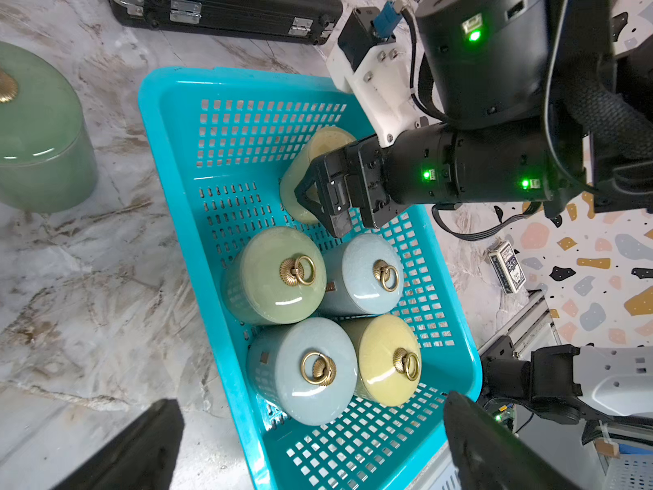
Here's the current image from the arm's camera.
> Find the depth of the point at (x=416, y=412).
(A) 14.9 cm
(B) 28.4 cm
(B) 28.4 cm
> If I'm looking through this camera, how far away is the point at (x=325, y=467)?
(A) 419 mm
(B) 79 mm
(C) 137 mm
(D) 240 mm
(D) 240 mm
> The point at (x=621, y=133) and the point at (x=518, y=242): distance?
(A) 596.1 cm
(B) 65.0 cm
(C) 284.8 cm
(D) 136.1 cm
(B) 65.0 cm
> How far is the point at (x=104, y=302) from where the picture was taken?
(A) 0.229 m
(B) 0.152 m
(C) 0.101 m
(A) 0.229 m
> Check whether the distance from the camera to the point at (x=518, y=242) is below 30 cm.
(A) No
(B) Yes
(A) No
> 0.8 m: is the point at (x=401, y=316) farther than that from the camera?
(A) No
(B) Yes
(A) No
